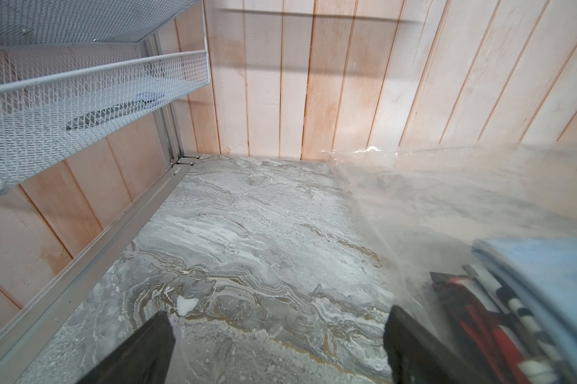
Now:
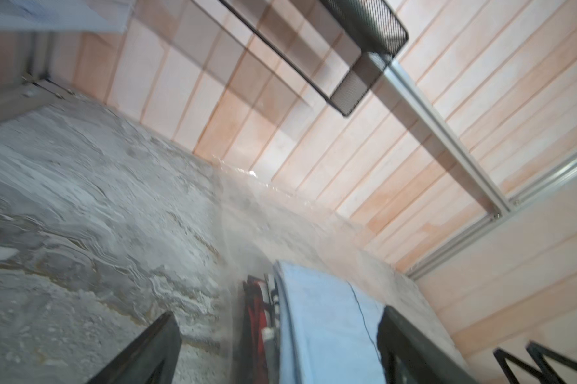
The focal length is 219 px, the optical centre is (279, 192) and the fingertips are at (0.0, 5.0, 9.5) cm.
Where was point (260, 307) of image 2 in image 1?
[486, 321]
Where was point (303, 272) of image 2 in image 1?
[545, 248]
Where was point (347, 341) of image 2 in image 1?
out of view
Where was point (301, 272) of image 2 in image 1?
[540, 248]
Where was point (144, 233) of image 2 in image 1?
[289, 253]
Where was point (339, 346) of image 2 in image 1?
out of view
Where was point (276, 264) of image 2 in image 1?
[483, 247]
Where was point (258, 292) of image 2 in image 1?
[468, 297]
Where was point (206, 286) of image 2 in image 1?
[379, 299]
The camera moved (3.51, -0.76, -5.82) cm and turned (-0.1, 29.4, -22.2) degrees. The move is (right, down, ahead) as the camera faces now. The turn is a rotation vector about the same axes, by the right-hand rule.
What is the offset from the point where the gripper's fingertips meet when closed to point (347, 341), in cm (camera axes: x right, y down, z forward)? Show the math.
Same point in image 1: out of view, so can't triangulate
Estimated depth ≈ 24.8 cm
Right of the camera ≈ 7.8 cm
Down from the camera ≈ 15.8 cm
From the fingertips = (right, down, depth) − fingertips = (7.8, 15.8, 24.8) − (0.0, 5.0, 9.5) = (7.8, 10.8, 15.3) cm
Between the fingers? no
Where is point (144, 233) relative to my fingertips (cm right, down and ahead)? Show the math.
Same point in image 1: (289, 253)
Lens distortion: small
Corrected for the turn = (289, 253) rotated by (0.1, -29.4, 22.2) degrees = (142, 237)
Disparity in y = 237 − 233 = 4 px, too small to triangulate
Estimated depth ≈ 28.7 cm
Right of the camera ≈ -17.6 cm
Down from the camera ≈ 5.0 cm
From the fingertips = (right, down, depth) − fingertips = (-17.6, 5.0, 28.7) − (0.0, 5.0, 9.5) = (-17.6, 0.0, 19.2) cm
Between the fingers? no
